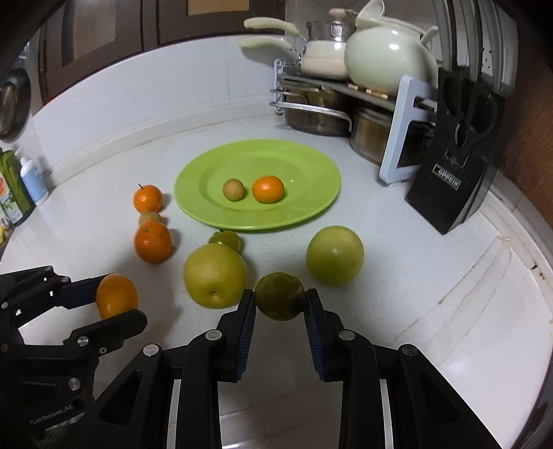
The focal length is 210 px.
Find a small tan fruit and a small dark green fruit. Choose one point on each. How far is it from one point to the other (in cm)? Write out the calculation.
Small tan fruit: at (233, 189), depth: about 23.6 cm
Small dark green fruit: at (279, 296), depth: about 10.7 cm
Offset across the image: about 10.0 cm
Depth offset = 23.6 - 10.7 = 12.9 cm
Distance = sqrt(offset across the image^2 + depth offset^2) = sqrt(10.0^2 + 12.9^2) = 16.3 cm
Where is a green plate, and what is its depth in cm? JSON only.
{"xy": [311, 207], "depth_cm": 22.1}
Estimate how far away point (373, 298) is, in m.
0.168
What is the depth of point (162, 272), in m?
0.183
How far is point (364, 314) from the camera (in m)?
0.159
